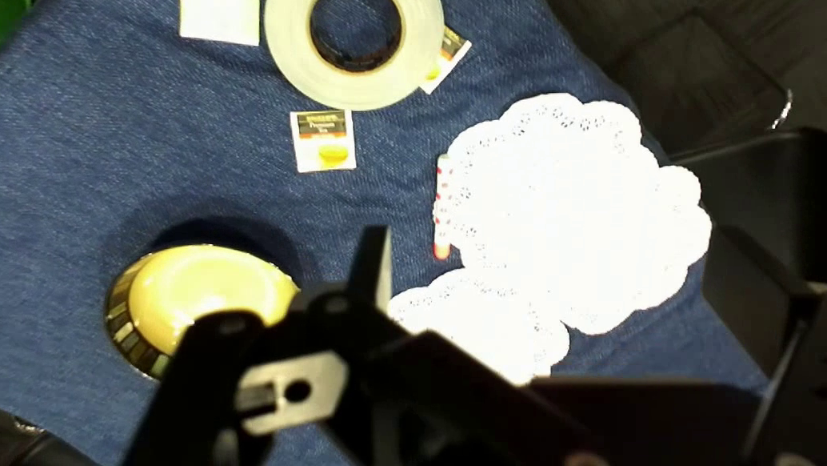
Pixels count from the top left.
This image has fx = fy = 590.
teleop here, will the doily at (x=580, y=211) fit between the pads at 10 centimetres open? No.
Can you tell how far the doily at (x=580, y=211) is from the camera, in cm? 67.2 centimetres.
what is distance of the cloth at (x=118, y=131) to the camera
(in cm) 53.9 centimetres.
